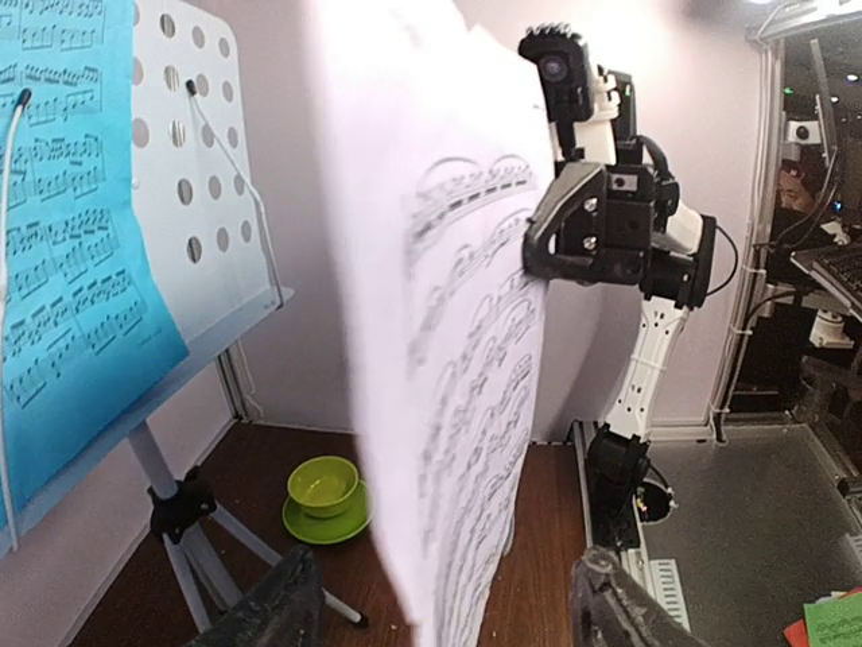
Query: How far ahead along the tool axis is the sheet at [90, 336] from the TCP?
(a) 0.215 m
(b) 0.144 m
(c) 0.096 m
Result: (c) 0.096 m
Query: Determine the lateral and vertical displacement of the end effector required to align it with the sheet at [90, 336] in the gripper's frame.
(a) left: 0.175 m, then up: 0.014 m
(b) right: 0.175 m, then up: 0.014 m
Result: (a) left: 0.175 m, then up: 0.014 m
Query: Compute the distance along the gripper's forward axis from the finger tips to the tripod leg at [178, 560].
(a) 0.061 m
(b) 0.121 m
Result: (b) 0.121 m
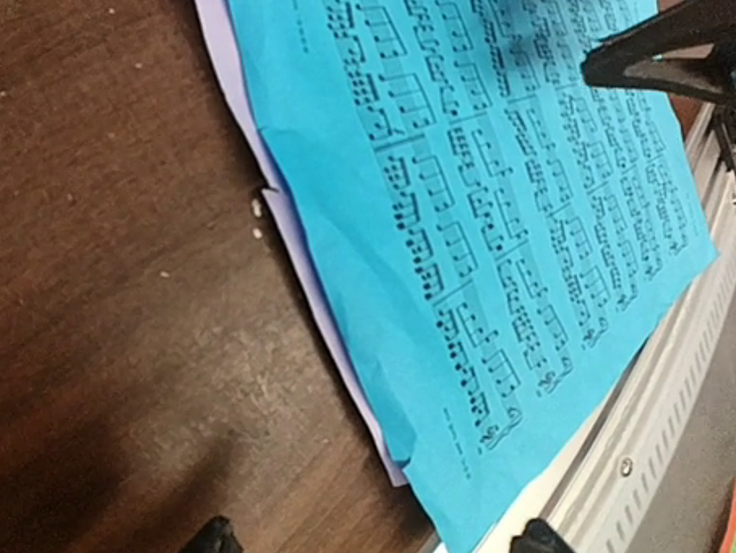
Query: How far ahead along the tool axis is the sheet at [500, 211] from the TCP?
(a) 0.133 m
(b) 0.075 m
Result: (a) 0.133 m
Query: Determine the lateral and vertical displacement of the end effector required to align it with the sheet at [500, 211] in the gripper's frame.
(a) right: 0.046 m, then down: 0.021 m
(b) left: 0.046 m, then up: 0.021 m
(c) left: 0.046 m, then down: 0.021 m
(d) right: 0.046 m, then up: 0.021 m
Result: (d) right: 0.046 m, then up: 0.021 m
